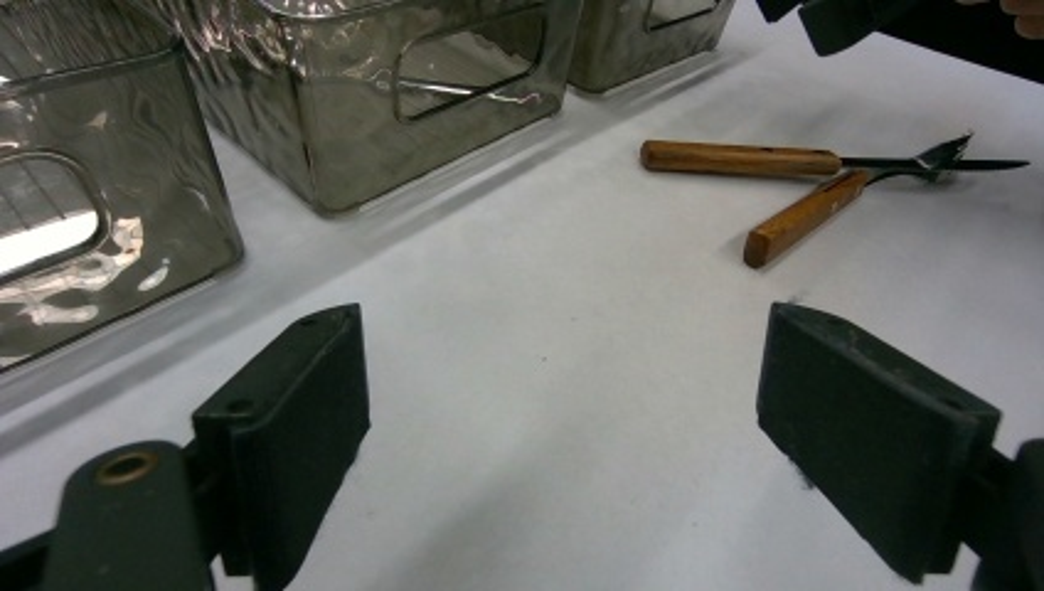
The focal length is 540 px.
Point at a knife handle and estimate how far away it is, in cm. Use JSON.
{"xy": [673, 156], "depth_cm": 25.7}
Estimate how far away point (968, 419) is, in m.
0.06
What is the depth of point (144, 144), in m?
0.14
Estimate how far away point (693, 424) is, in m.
0.17
